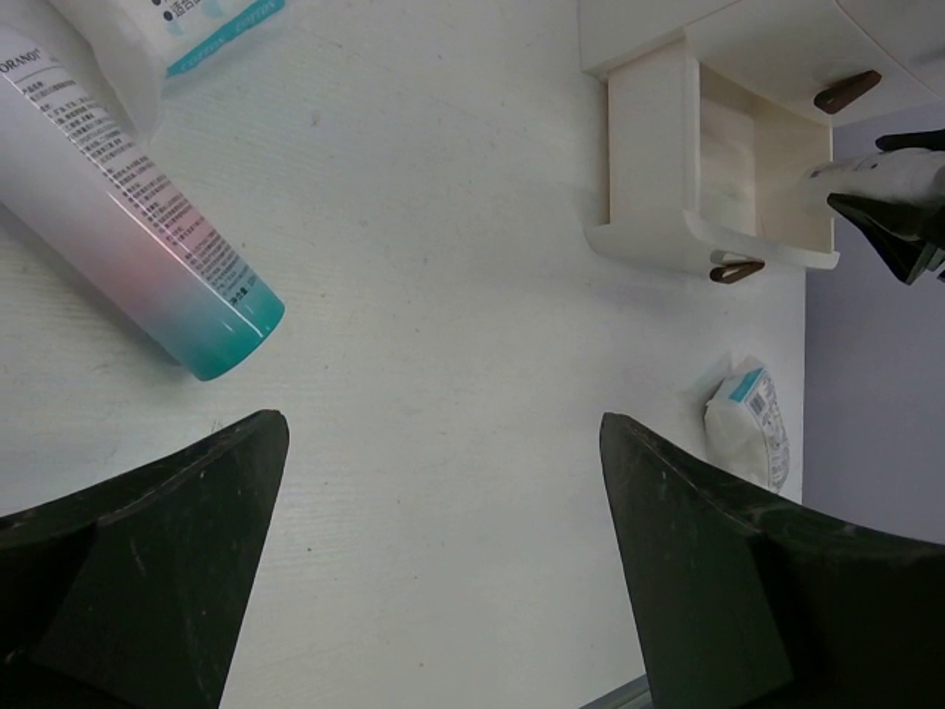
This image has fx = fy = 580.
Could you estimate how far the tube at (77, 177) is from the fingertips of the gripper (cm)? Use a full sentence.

Measured at the fingertips, my distance to the tube at (77, 177) is 14.0cm.

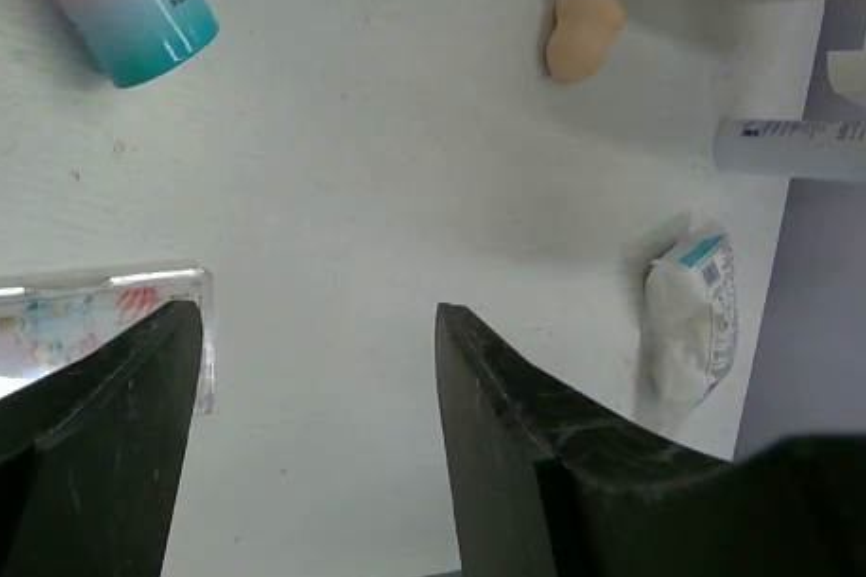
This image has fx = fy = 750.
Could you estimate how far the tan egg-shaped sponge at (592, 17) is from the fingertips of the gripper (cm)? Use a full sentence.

Measured at the fingertips, my distance to the tan egg-shaped sponge at (592, 17) is 33.9cm.

